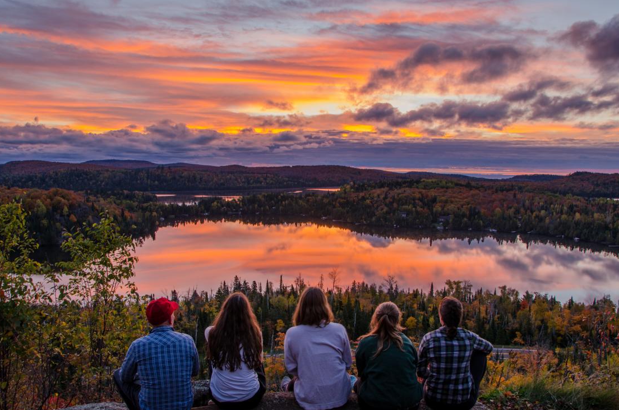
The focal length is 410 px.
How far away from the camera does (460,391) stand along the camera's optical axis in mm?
4287

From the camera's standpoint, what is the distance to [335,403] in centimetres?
430

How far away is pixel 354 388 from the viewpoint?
452cm

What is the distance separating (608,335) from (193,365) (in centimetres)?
659

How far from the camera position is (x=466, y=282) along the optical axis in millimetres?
58918

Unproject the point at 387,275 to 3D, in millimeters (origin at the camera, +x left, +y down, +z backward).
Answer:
(-12311, 11193, -64721)

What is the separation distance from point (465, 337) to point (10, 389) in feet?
19.2

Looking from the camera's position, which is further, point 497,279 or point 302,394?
point 497,279

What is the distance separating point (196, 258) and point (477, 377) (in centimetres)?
6913

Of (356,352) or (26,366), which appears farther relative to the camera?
(26,366)

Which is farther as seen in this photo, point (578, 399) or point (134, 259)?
point (134, 259)

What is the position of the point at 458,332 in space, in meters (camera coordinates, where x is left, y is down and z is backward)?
(-1.54, 1.32, -4.20)

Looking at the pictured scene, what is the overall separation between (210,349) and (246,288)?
4677cm

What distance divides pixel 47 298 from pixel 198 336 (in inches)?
1358

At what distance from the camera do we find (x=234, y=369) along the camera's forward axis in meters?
4.15

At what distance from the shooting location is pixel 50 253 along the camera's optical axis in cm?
7210

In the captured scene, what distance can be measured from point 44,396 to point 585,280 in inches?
3160

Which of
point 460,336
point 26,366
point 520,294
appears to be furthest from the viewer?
point 520,294

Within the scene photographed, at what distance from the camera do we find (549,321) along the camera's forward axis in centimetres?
4488

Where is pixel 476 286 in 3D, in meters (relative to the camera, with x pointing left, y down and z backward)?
(-25.23, 12.46, -61.79)

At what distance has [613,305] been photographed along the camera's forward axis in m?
6.91

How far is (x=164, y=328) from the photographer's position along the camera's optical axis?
4020 millimetres

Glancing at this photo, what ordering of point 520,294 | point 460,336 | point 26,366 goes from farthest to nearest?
point 520,294 > point 26,366 > point 460,336
